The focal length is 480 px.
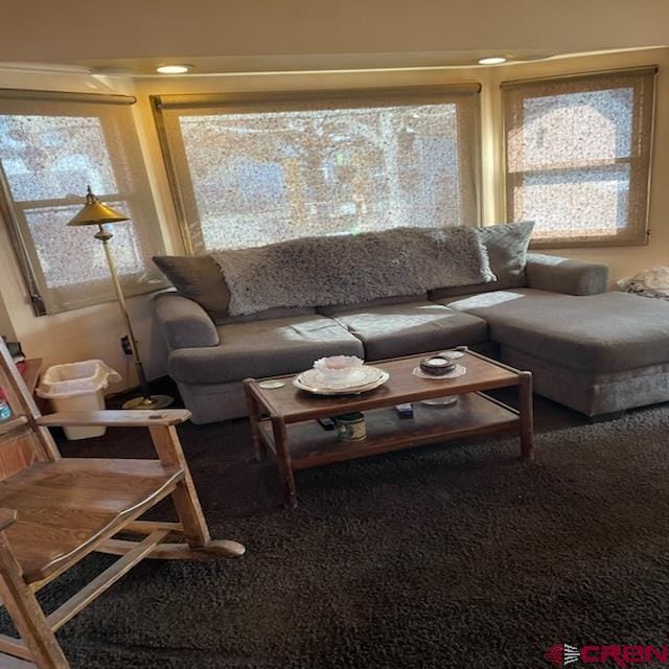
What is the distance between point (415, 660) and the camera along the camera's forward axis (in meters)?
1.21

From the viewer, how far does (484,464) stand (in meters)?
2.04

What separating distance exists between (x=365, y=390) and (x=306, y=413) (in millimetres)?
262

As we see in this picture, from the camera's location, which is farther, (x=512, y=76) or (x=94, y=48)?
(x=512, y=76)

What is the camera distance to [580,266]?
308 cm

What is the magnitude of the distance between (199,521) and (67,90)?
8.68 feet

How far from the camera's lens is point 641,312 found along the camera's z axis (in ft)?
8.13

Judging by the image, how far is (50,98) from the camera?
2.75 m

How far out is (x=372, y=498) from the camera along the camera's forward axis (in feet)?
6.20

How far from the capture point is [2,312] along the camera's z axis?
264 centimetres

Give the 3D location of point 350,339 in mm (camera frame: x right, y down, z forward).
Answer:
(89, 26, 2645)

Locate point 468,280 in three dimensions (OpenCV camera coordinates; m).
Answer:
(0.94, -0.38, 3.37)

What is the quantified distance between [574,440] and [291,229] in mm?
2369

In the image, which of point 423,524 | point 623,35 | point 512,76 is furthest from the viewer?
point 512,76

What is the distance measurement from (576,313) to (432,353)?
0.89m

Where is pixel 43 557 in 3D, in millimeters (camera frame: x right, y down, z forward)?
(-678, 520, 1122)

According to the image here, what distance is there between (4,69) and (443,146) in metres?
2.83

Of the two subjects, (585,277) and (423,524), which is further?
(585,277)

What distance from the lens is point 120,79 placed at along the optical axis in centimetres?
311

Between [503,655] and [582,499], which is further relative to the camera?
[582,499]

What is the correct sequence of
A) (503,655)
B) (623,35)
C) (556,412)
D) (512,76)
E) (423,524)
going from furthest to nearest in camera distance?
(512,76) → (623,35) → (556,412) → (423,524) → (503,655)

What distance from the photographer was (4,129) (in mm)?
2600

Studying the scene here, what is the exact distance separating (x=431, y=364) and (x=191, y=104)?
2.48m
